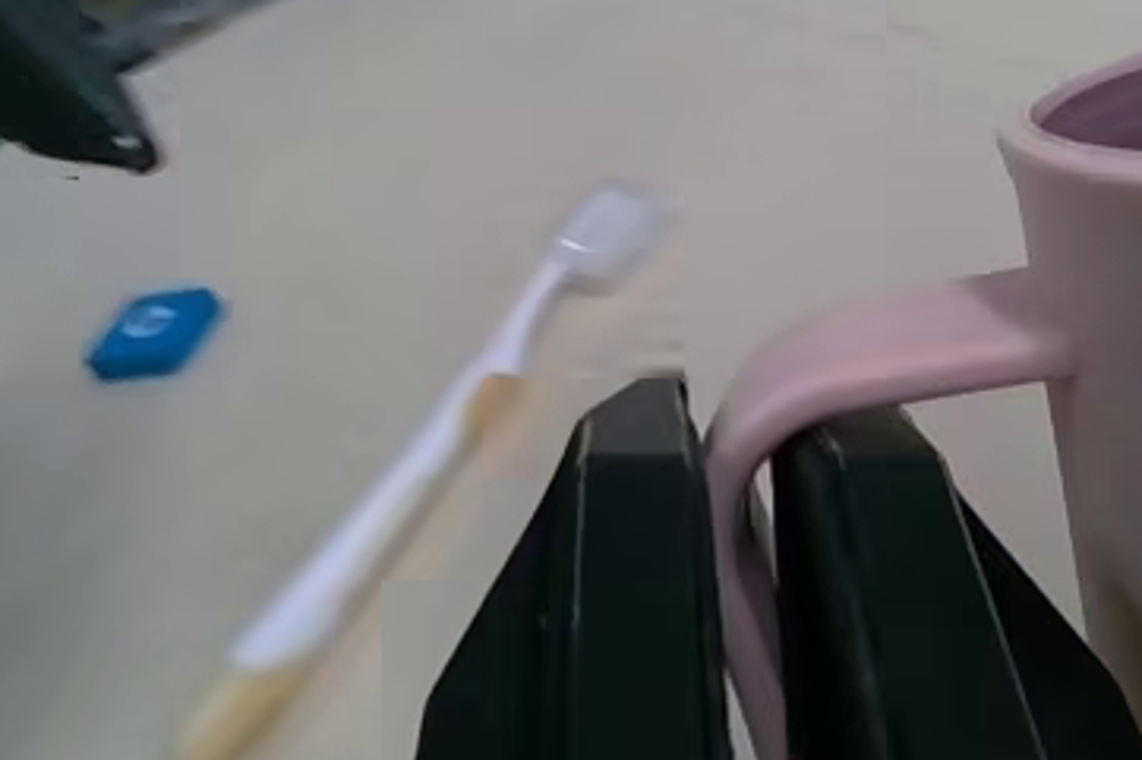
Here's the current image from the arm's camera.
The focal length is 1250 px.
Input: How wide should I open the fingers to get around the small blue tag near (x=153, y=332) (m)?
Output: 0.040 metres
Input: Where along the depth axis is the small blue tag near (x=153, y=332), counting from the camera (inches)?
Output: 14.5 inches
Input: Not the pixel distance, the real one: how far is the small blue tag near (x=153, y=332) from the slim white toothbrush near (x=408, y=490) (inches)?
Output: 5.3 inches
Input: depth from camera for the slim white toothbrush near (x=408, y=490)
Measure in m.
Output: 0.281 metres
